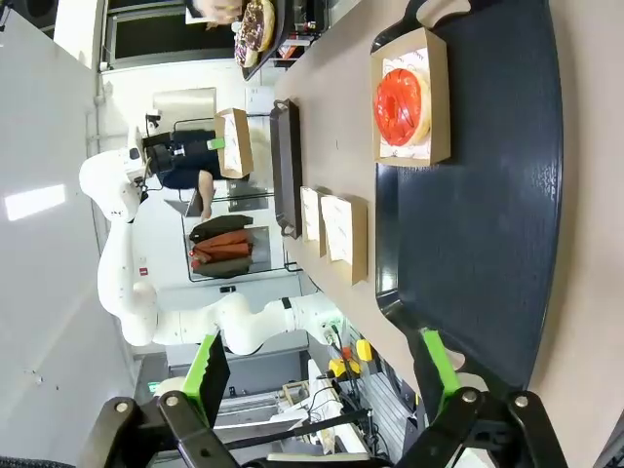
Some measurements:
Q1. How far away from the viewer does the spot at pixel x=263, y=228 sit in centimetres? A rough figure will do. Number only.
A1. 452

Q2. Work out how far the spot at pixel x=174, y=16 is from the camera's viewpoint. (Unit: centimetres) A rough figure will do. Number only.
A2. 344

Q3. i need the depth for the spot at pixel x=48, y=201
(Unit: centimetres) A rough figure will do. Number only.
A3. 235

